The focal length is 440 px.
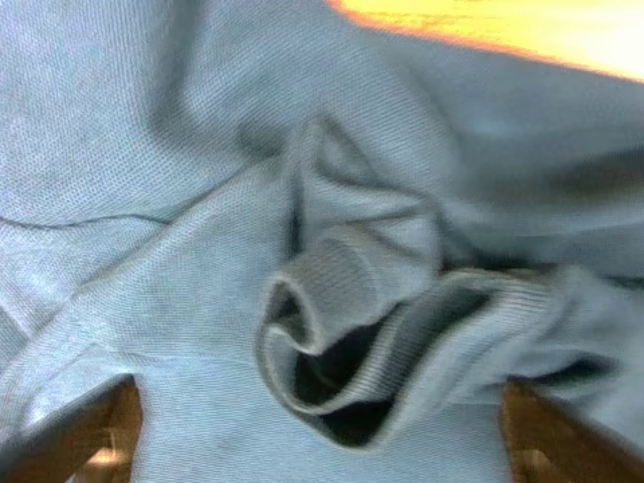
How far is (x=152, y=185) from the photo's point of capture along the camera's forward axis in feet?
0.49

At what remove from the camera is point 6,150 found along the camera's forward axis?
144 millimetres

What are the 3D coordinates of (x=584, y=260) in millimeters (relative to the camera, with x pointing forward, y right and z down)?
(179, 109, 8)

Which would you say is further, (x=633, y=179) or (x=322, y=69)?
(x=633, y=179)

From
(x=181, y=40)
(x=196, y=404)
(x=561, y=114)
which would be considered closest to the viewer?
(x=181, y=40)

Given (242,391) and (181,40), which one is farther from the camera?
(242,391)

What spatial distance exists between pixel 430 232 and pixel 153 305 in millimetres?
107

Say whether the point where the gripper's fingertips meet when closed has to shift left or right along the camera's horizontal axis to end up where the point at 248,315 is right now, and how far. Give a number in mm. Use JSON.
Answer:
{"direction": "left", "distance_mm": 28}

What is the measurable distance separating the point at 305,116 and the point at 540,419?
0.373 feet

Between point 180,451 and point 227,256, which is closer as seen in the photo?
point 227,256

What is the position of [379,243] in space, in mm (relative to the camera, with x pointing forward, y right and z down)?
(160, 21, 1)

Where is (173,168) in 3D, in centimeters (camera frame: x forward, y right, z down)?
(14.9, -5.0, -2.5)

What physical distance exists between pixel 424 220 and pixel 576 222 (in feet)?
0.20

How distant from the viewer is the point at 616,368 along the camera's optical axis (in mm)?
190

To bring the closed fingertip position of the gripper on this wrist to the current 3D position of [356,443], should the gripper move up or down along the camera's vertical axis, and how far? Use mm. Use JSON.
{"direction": "down", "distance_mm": 51}

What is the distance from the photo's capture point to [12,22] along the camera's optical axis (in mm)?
132

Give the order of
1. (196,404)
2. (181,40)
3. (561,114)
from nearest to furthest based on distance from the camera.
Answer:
(181,40) → (561,114) → (196,404)

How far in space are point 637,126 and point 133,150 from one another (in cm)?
18.3

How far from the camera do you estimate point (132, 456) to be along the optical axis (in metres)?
0.09

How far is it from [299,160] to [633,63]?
4.91 inches

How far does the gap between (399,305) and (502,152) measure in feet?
0.23

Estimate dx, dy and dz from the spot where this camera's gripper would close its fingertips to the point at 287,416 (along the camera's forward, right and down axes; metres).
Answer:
(0.094, -0.014, 0.042)

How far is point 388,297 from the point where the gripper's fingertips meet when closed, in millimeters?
71

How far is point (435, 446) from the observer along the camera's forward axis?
0.20 meters

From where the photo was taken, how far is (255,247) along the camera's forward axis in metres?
0.16

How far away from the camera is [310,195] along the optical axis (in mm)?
157

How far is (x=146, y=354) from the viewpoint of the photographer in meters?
0.17
